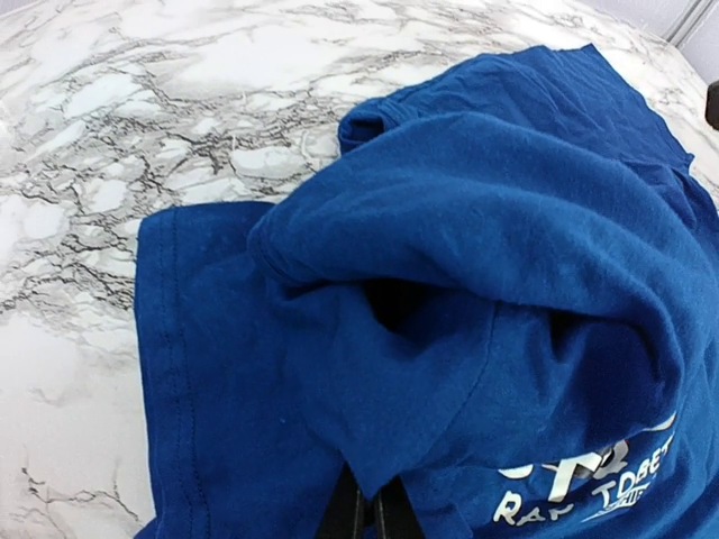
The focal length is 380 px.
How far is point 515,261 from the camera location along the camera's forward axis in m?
0.088

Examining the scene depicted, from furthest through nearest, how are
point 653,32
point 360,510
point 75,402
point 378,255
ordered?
point 653,32 > point 75,402 > point 378,255 > point 360,510

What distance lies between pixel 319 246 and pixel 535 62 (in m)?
0.290

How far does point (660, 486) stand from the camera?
14.2 centimetres

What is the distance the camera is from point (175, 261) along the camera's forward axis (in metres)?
0.155

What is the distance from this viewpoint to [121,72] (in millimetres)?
206

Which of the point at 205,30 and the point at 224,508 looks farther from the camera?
the point at 205,30

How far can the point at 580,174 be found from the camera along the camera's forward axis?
10.1 cm

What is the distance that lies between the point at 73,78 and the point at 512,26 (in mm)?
399

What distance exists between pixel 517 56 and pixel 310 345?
299 millimetres

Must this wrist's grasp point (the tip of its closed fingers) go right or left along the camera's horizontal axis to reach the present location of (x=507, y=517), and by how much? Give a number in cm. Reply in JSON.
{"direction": "right", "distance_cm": 5.8}

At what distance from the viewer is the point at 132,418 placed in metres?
0.131

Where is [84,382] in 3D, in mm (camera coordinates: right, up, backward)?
(-125, -46, -132)

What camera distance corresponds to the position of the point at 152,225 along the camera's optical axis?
160mm

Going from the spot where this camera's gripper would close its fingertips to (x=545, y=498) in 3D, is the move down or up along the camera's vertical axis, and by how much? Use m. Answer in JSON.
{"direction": "down", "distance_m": 0.043}

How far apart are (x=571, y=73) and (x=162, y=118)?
339 mm

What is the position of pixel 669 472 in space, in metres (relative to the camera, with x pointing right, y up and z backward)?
(0.168, -0.109, -0.145)

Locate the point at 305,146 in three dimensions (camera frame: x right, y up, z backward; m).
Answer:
(-0.034, 0.072, -0.198)

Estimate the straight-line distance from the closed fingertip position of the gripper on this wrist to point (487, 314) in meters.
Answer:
0.053

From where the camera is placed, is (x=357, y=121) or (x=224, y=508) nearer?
(x=224, y=508)

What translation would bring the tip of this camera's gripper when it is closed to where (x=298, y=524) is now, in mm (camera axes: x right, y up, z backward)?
(-26, -36, -22)

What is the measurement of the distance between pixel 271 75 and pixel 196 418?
20.6 centimetres

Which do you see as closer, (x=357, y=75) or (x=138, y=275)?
(x=138, y=275)

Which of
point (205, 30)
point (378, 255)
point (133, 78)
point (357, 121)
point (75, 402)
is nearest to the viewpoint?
point (378, 255)

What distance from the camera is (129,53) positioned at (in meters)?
0.215

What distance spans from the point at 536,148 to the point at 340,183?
6.4 centimetres

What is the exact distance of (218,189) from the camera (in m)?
0.179
